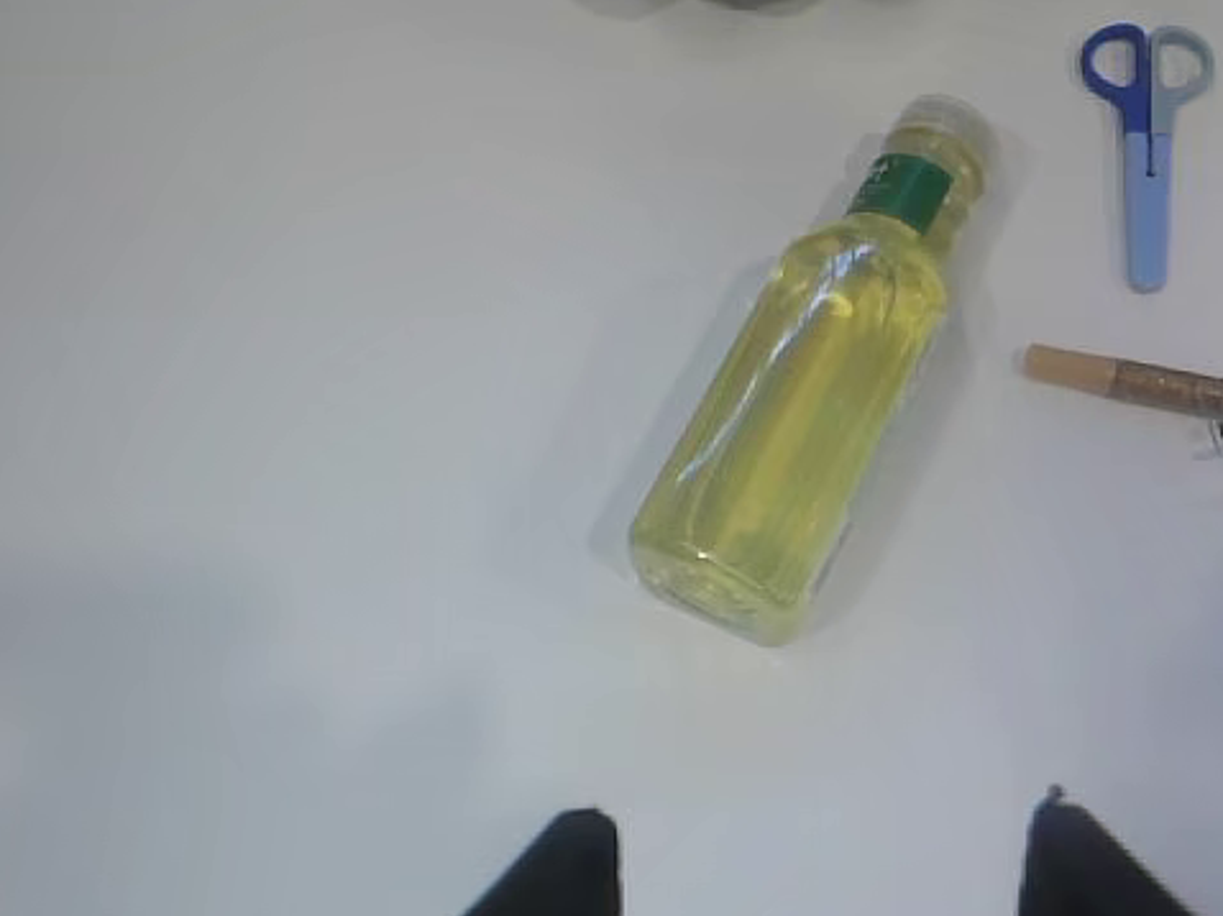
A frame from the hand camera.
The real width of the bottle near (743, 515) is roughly 5.6 cm.
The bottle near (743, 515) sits 38.8 cm from the camera.
